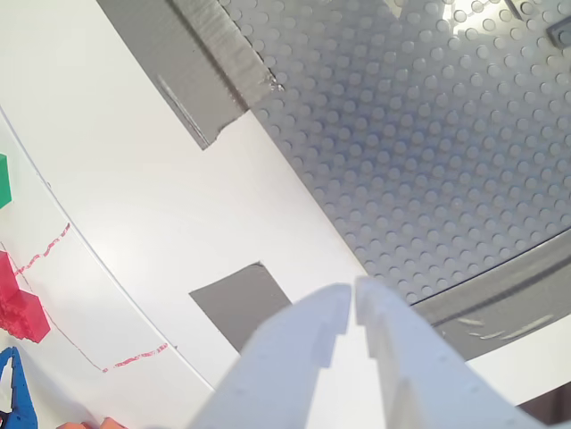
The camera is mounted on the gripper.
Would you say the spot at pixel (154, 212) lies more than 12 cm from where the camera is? yes
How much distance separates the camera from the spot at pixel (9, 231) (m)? 0.273
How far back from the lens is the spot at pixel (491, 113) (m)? 0.174
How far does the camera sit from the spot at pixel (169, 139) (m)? 0.214
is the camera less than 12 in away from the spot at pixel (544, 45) yes
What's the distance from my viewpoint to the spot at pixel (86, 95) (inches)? 8.4
